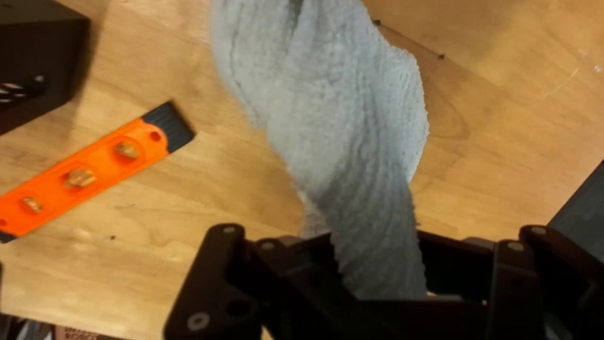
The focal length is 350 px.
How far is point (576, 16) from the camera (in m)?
0.308
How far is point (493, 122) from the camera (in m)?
0.347
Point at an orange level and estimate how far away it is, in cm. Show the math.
Pixel: (101, 165)
Edge pixels: (77, 152), (100, 192)
Apparent size = sqrt((100 - 77)**2 + (192 - 152)**2) = 46 px
Physical size ~ 4.3 cm
Distance = focal length * physical size / apparent size = 350 * 4.3 / 46 = 32.7 cm
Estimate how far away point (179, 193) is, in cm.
35.4
